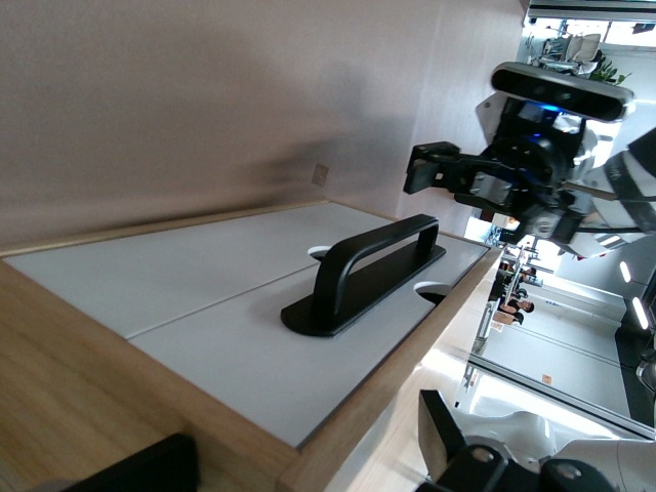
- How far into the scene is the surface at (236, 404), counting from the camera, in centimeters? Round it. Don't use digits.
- Thirteen centimetres.
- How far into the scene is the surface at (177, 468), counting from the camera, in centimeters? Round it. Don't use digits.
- Eleven centimetres.
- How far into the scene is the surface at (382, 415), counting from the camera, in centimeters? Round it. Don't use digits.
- Fourteen centimetres.
